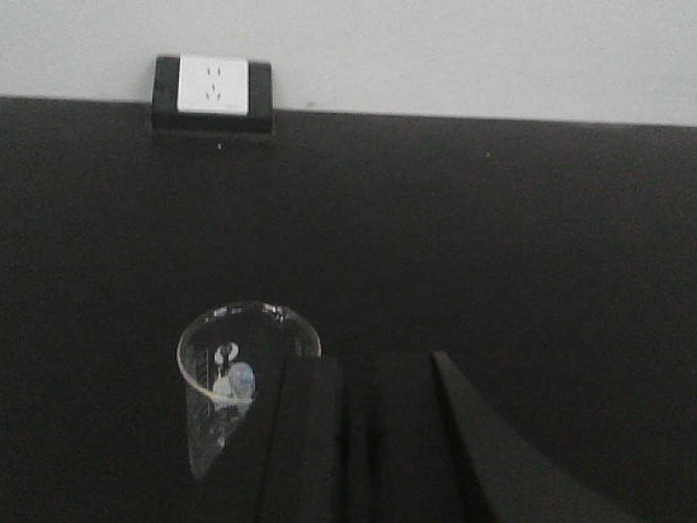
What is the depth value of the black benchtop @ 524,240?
62.9 centimetres.
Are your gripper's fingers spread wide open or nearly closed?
Nearly closed
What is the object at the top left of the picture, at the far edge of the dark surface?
A power socket
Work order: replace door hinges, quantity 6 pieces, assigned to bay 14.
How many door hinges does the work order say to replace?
The work order says to replace 6 door hinges.
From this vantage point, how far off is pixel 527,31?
82.7 centimetres.
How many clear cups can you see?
There is one clear cup.
